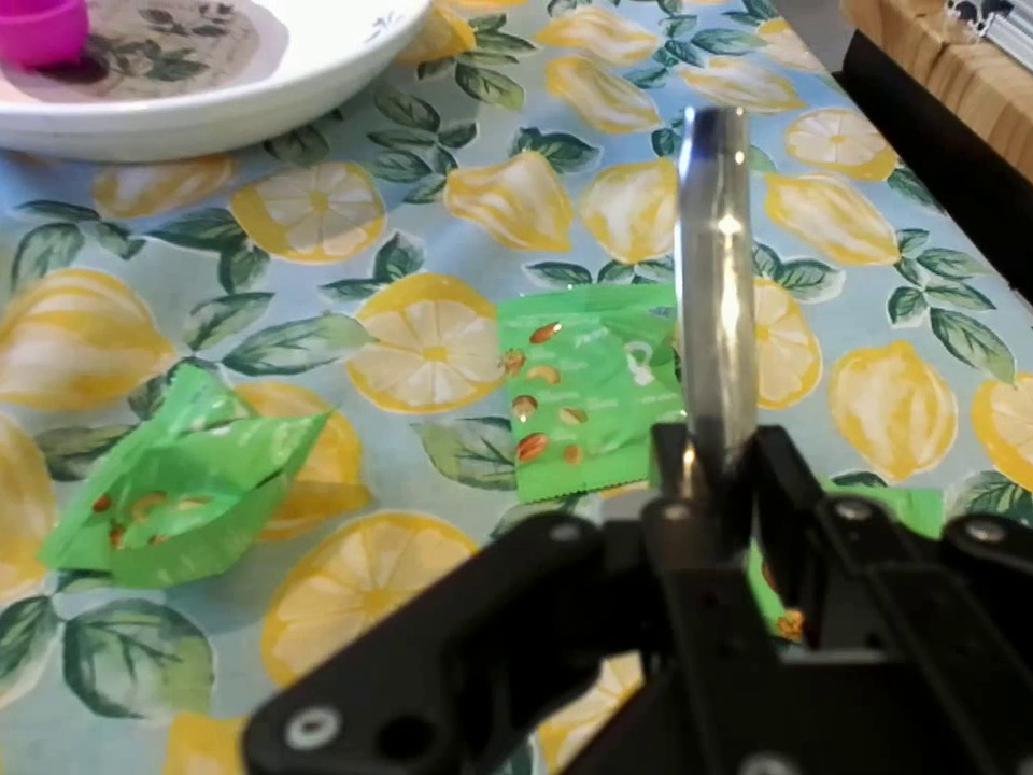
Q1. How long would a straight line from the pink cup at x=34, y=30 to the white dish at x=207, y=73 be?
(A) 8.1 cm (B) 30.3 cm (C) 4.2 cm (D) 15.6 cm
A1. (A)

Q2. What length does the shiny handle have?
(A) 2.8 cm (B) 7.7 cm (C) 12.8 cm (D) 4.7 cm
A2. (B)

Q3. Which object lies further away from the lens, the pink cup or the shiny handle?
(A) the shiny handle (B) the pink cup
A3. (B)

Q4. How wide is the shiny handle, so I know how far to open the claw?
(A) 3.3 cm (B) 1.5 cm
A4. (B)

Q5. What's the z-distance of the white dish from the camera?
(A) 45.0 cm (B) 24.8 cm
A5. (A)

